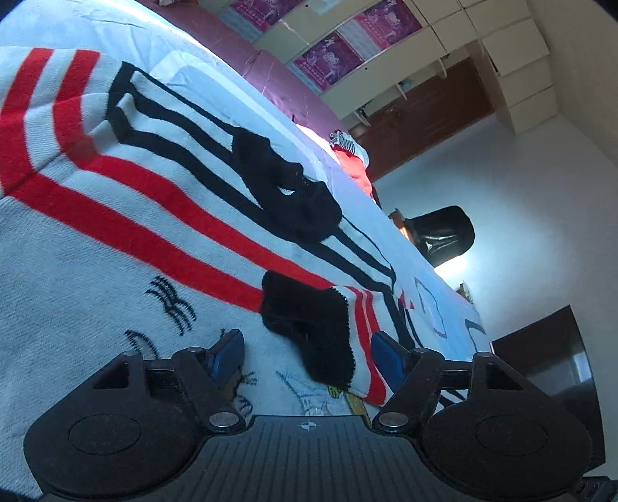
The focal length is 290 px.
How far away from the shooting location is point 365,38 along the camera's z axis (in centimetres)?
175.9

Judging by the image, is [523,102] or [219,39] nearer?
[219,39]

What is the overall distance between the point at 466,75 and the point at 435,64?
1.908 ft

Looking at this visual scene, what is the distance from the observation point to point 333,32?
5.612ft

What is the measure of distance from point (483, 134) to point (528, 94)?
0.864 meters

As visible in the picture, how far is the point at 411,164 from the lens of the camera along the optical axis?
133.18 inches

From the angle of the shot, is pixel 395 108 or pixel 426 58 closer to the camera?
pixel 426 58

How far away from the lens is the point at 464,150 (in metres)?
2.918

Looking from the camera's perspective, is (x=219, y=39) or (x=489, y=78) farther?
(x=489, y=78)

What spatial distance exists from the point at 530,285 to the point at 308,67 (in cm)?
268.4

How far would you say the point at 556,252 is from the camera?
75.48 inches

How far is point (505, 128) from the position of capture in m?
2.597

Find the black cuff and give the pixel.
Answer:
[309, 328]

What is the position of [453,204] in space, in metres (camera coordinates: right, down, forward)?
(1.558, -0.747, 2.826)

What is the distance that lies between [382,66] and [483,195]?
1.667m

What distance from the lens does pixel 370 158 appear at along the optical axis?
3.344 m

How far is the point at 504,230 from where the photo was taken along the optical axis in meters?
2.345

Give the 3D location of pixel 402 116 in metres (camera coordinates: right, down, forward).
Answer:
(1.053, -1.781, 2.841)
